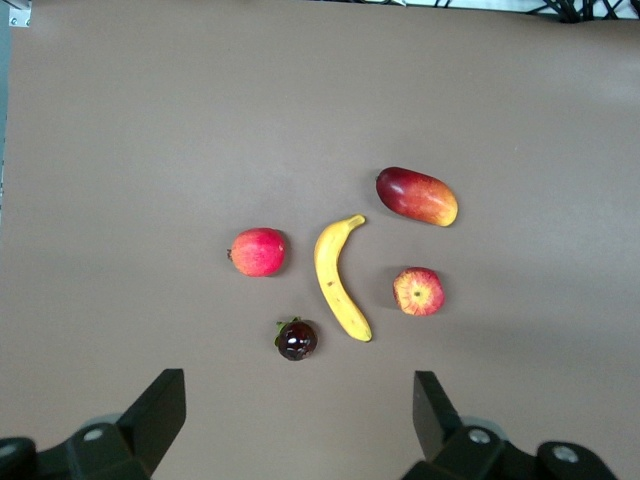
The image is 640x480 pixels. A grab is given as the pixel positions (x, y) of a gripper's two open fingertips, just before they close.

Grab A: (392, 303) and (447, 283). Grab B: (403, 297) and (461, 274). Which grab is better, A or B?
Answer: A

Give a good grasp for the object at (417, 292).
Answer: [[391, 302], [443, 275]]

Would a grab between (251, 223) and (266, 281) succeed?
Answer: Yes

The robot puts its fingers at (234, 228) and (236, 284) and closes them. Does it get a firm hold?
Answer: No

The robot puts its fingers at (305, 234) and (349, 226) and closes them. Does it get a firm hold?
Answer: No

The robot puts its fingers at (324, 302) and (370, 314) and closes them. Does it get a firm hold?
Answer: No

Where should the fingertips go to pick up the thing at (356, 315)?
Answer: [[313, 279], [349, 277]]

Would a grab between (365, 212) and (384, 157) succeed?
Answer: No

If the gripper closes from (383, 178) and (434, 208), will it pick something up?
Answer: No

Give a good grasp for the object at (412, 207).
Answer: [[406, 224], [424, 168]]

